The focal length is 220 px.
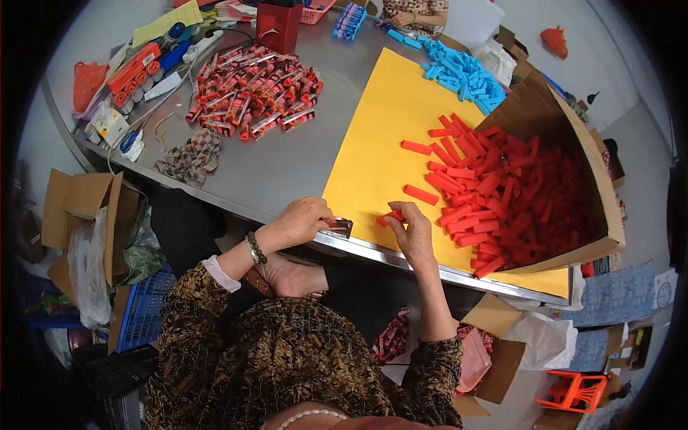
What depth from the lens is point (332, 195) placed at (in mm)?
458

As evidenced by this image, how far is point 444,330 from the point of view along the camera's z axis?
0.32 meters

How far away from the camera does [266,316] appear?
0.33m

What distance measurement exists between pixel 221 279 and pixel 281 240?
0.11 meters

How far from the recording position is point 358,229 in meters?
0.45

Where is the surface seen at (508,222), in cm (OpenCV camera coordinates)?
(43.2, 1.4, 48.8)

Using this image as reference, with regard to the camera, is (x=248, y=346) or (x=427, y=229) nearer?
(x=248, y=346)

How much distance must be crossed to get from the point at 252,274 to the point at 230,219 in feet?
0.64

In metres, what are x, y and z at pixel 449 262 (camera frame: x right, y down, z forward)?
(0.233, 0.104, 0.472)

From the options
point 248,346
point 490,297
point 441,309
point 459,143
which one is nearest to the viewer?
point 248,346

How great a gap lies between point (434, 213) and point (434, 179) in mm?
84

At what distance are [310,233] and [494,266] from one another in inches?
17.37

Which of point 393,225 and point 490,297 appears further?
point 490,297

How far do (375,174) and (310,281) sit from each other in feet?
0.97

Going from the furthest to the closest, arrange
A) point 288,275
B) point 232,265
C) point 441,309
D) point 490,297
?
point 490,297 > point 288,275 > point 441,309 > point 232,265

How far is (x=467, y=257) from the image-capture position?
48.0 centimetres

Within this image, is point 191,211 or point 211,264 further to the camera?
point 191,211

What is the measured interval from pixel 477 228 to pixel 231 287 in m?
0.53

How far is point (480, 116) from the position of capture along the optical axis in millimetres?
705

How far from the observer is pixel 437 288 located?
0.35m

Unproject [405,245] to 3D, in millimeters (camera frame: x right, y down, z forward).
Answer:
(93, 46, 359)

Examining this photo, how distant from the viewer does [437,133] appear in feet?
1.88

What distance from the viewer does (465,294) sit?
49.03 inches
